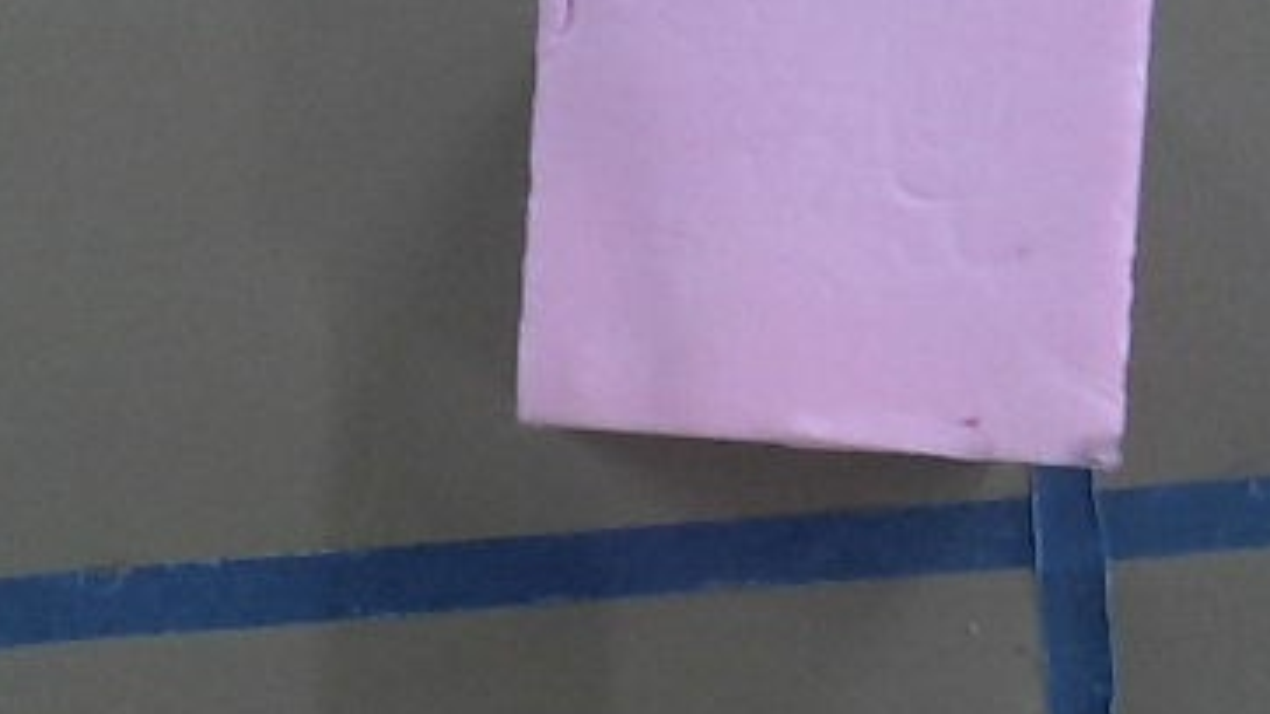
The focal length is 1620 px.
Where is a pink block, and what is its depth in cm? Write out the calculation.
Location: (834, 148)
Edge pixels: (532, 131), (1139, 171)
Apparent span = √((1139 − 532)² + (171 − 131)²) = 608 px
Real span ≈ 6.2 cm
Depth = focal length × real span ÷ apparent span = 1620 × 6.2 ÷ 608 = 16.5 cm
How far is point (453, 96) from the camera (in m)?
0.224
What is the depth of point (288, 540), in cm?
22.6
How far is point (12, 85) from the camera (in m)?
0.224
